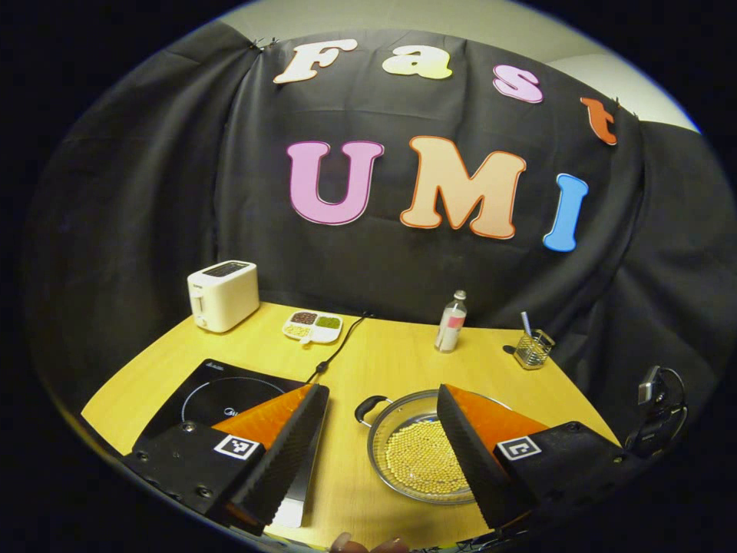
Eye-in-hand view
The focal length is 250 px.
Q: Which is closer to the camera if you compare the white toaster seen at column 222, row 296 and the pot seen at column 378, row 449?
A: the pot
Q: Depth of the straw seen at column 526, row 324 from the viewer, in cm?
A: 58.6 centimetres
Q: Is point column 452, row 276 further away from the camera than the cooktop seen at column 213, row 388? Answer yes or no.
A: yes
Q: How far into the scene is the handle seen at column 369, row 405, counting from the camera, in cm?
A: 34.8 centimetres
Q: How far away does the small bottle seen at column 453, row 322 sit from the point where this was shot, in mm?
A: 583 millimetres
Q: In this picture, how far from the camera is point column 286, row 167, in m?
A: 0.685 metres
